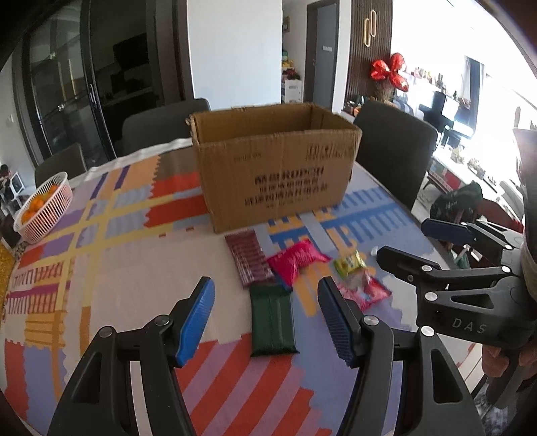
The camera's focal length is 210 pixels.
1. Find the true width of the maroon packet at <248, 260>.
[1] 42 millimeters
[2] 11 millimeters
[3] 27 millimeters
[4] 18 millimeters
[1] 42 millimeters
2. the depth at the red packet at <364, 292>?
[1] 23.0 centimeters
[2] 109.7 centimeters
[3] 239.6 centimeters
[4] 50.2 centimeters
[1] 23.0 centimeters
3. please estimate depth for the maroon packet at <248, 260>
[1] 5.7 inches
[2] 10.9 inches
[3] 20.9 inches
[2] 10.9 inches
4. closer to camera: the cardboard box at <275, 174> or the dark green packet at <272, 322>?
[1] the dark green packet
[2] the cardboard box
[1] the dark green packet
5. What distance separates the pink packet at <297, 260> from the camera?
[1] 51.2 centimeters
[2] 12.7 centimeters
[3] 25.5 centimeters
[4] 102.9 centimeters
[3] 25.5 centimeters
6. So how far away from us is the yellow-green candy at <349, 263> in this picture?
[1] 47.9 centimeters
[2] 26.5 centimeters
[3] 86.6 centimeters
[2] 26.5 centimeters
